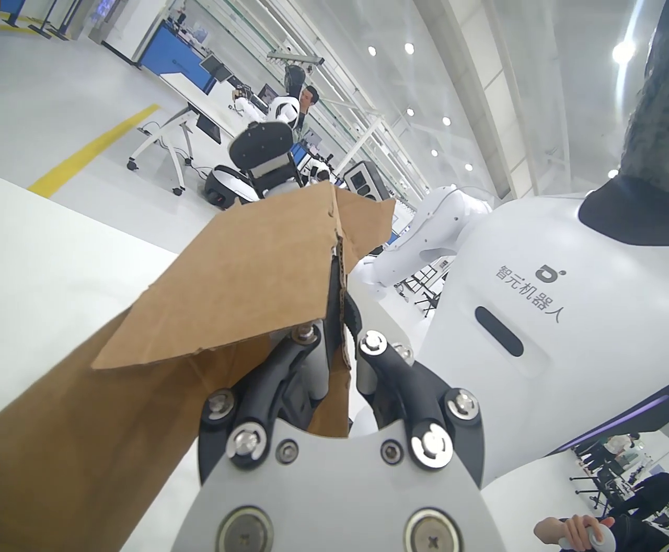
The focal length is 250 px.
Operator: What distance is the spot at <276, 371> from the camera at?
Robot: Estimated at 7.7 cm.
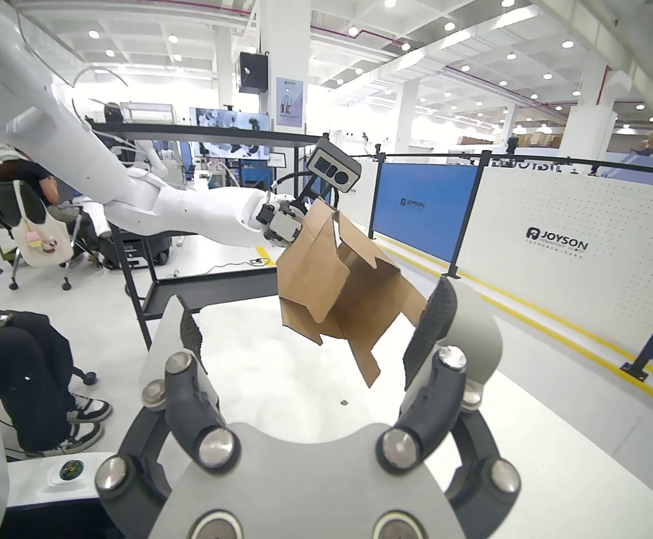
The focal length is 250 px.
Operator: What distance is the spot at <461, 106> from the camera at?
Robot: Estimated at 565.5 cm.
